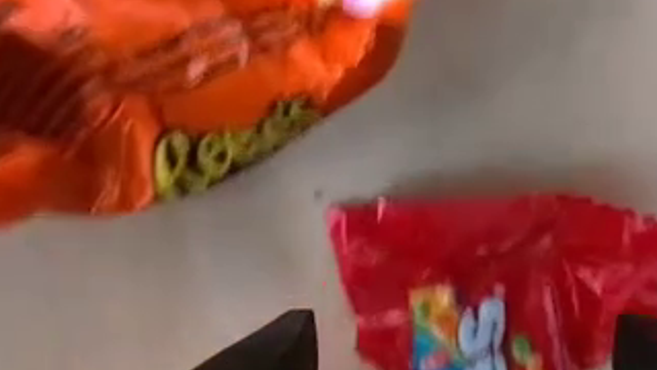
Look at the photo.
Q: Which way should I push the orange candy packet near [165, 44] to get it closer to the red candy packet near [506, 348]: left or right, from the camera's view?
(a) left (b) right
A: (b)
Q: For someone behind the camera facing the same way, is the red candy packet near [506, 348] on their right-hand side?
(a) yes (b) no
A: (a)
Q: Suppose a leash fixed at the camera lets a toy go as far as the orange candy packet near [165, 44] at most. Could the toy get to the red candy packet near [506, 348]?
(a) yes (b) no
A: (b)
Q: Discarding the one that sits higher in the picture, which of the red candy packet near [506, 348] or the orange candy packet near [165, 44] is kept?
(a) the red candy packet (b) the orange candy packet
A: (a)
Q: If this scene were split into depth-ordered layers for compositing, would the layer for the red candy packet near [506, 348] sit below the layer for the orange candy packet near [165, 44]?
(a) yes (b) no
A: (a)
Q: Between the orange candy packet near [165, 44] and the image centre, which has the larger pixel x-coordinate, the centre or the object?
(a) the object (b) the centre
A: (b)
